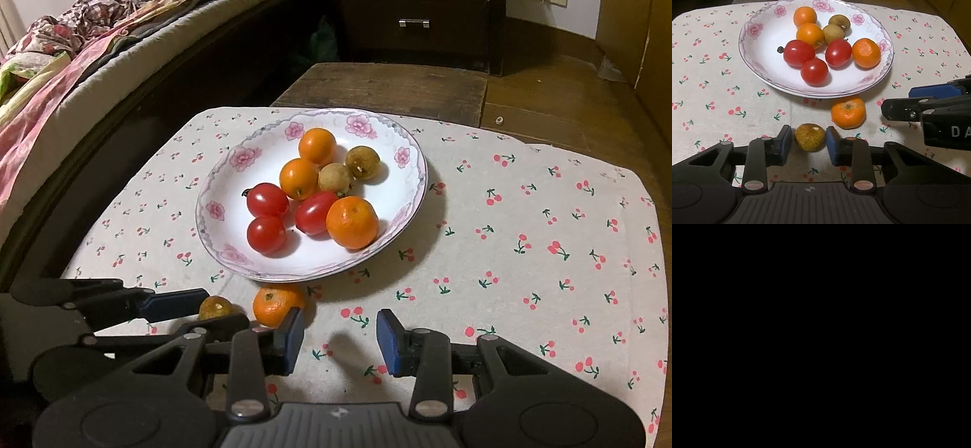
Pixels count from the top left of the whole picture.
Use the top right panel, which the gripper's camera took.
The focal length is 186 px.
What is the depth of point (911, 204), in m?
0.045
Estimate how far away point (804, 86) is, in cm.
19.3
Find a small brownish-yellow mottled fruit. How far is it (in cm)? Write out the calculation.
Location: (810, 137)
Edges: (809, 152), (810, 123)
Apparent size = sqrt((810 - 809)^2 + (152 - 123)^2) = 29 px
Physical size: about 2.5 cm
Depth = focal length * physical size / apparent size = 186 * 2.5 / 29 = 16.0 cm
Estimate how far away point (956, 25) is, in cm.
58.8
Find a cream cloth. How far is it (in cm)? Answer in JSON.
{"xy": [686, 74], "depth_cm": 20.3}
